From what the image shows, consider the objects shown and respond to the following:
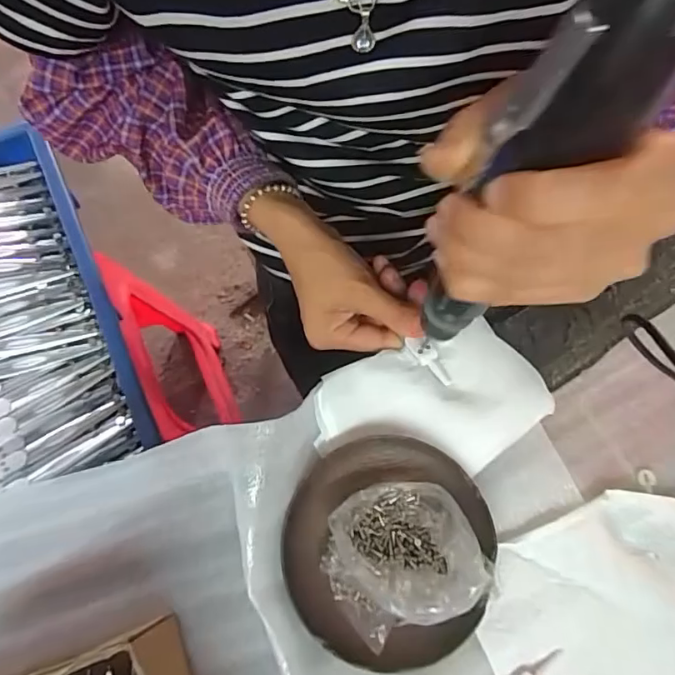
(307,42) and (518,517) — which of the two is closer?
(307,42)

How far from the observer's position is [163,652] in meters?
0.30

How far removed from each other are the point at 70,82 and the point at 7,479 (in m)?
0.31

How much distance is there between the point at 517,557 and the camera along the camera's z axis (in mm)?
308

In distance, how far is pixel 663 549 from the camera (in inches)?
12.14

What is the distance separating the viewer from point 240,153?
0.36 m

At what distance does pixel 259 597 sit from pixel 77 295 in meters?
0.33

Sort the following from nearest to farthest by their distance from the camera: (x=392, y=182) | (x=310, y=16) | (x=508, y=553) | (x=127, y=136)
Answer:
(x=310, y=16) → (x=508, y=553) → (x=127, y=136) → (x=392, y=182)

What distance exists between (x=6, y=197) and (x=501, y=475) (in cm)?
53.0

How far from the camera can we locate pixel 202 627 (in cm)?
30.8

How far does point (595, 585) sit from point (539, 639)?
4.4 centimetres

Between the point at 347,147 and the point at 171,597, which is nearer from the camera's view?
the point at 171,597

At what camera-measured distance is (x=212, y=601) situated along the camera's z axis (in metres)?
0.31

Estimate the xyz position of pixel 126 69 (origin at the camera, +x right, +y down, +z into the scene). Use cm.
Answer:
(-14.4, -18.5, 34.5)

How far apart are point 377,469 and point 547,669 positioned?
0.14 metres

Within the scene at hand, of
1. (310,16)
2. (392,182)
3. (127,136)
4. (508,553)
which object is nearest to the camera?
(310,16)

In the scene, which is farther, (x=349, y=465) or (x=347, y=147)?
(x=347, y=147)

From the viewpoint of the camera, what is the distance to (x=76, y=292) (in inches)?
18.99

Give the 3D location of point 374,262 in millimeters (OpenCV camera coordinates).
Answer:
(27, -56, 366)

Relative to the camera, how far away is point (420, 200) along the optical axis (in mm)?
390

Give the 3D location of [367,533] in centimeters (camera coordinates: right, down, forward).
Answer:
(1.8, 11.1, 31.0)

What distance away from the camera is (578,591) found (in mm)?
305

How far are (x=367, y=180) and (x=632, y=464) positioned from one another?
0.865 feet
